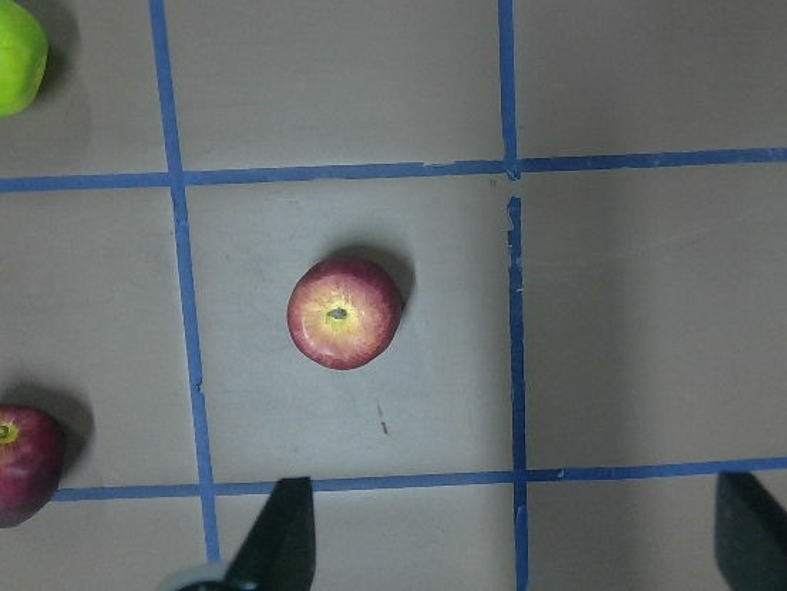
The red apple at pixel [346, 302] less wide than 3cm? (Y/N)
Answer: N.
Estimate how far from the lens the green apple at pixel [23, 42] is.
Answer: 40.6cm.
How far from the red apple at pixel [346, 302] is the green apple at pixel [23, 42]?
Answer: 25.6cm.
